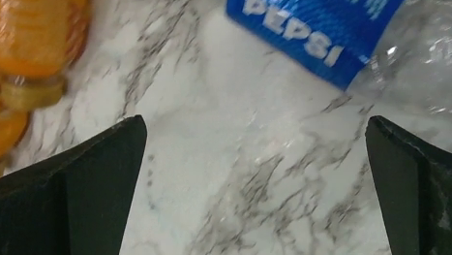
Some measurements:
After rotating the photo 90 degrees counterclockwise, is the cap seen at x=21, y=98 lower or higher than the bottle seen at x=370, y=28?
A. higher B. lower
B
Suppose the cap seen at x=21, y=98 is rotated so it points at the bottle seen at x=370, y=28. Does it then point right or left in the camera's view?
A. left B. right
B
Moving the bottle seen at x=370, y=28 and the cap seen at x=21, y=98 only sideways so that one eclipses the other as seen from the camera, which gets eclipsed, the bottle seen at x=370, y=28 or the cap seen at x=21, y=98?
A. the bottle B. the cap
B
